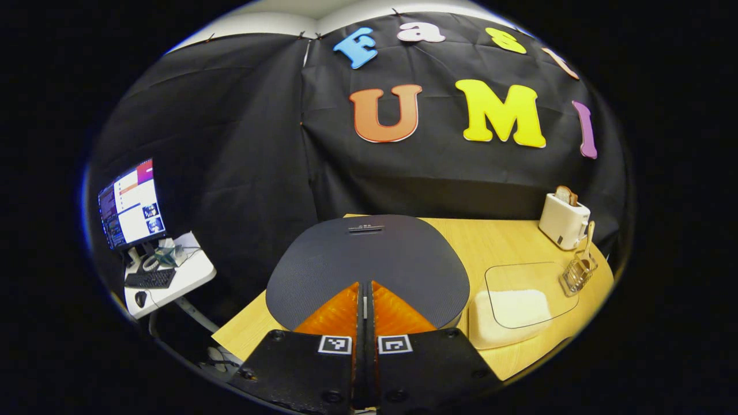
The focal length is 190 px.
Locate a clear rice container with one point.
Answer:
(510, 311)

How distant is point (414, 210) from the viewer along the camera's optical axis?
2.444ft

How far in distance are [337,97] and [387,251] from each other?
827mm

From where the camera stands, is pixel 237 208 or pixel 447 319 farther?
pixel 237 208

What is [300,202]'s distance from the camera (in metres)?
0.84

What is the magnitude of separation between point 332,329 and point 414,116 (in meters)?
0.73

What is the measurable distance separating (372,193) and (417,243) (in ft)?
1.95

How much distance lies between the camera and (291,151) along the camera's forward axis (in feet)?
2.52

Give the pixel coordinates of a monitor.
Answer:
[131,204]

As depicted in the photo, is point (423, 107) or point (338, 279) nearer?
point (338, 279)

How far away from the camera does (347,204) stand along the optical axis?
85.6 centimetres

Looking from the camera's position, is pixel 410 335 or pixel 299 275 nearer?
pixel 410 335

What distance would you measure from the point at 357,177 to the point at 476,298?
662mm

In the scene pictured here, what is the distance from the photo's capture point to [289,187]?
31.42 inches

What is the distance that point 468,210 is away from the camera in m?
0.65

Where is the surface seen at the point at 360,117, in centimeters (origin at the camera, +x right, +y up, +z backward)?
(-2.9, 43.4, -67.8)

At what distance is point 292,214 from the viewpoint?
828 millimetres

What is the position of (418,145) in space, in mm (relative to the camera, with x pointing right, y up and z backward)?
(191, 269, -623)

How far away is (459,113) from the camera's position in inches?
20.18
